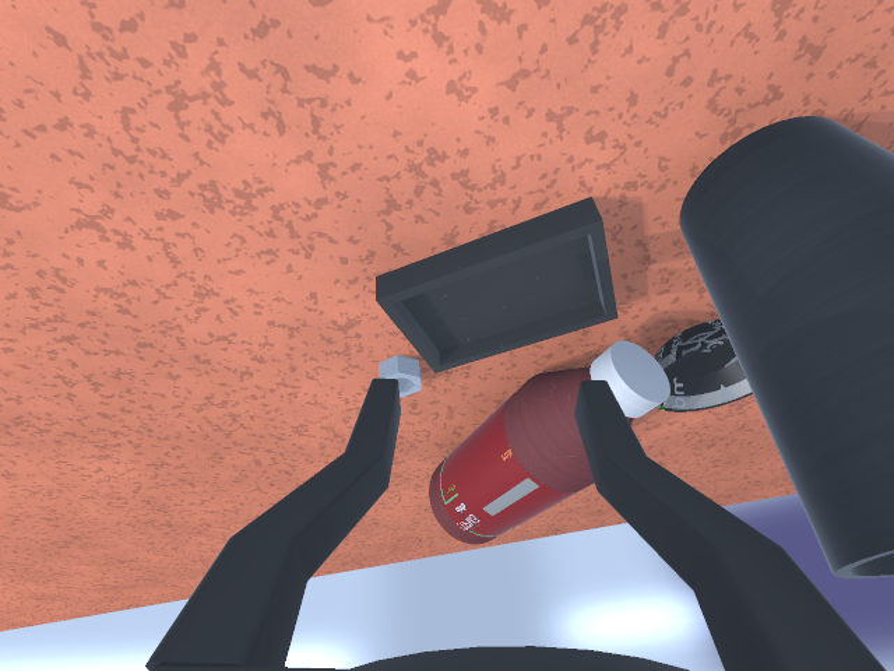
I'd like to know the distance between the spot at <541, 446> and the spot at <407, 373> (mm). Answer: Roughly 68 millimetres
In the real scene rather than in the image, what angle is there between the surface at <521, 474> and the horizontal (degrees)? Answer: Roughly 45 deg
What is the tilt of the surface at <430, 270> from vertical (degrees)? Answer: Roughly 0 deg
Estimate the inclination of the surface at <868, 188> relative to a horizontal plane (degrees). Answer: Roughly 84 deg
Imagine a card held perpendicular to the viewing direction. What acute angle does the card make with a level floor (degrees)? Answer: Roughly 52 deg
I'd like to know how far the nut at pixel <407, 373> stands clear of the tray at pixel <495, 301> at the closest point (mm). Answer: Roughly 9 millimetres
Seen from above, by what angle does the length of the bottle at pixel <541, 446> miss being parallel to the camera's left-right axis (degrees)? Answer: Roughly 65 deg
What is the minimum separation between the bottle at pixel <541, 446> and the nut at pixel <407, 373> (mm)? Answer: Roughly 42 millimetres
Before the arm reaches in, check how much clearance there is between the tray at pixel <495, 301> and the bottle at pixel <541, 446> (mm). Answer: Roughly 11 millimetres
